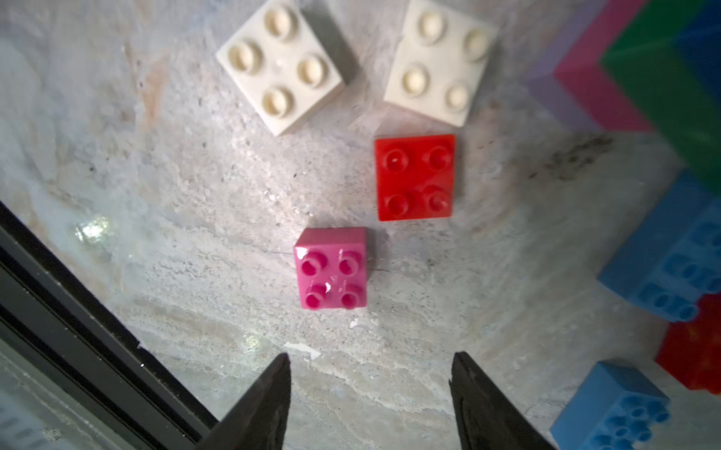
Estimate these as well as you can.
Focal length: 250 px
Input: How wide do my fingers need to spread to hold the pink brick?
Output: 3.1 cm.
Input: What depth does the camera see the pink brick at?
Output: 11.4 cm.
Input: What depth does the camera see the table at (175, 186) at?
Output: 11.9 cm.
